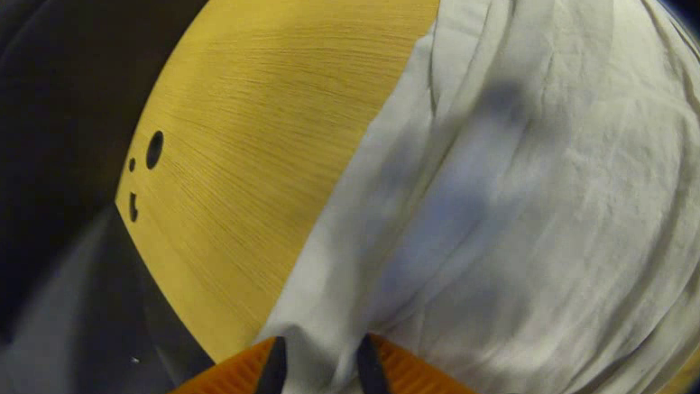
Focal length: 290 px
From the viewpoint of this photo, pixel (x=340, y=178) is 0.16 meters away.
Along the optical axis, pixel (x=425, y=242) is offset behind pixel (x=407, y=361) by 0.02 meters.
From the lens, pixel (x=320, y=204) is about 0.17 meters away.
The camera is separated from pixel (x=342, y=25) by 0.18 meters.
